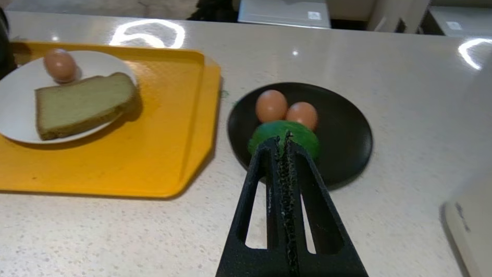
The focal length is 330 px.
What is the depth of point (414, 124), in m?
0.51
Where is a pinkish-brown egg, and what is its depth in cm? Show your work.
Position in the image: (59, 60)
Opposite edges: (47, 51), (73, 79)
Size in the image = √((73 - 47)² + (79 - 51)²) = 38 px
True size ≈ 5.3 cm
Depth = focal length × true size / size in the image = 330 × 5.3 / 38 = 46.0 cm
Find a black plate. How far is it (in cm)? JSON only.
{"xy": [342, 130], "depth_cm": 48.2}
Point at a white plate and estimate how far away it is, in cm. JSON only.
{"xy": [10, 102], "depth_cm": 46.9}
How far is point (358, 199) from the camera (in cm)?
42.1
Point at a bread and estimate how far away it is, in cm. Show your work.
Position in the image: (80, 105)
Opposite edges: (36, 116), (137, 94)
Size in the image = √((137 - 36)² + (116 - 94)²) = 103 px
True size ≈ 13.4 cm
Depth = focal length × true size / size in the image = 330 × 13.4 / 103 = 42.9 cm
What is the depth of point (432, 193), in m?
0.43
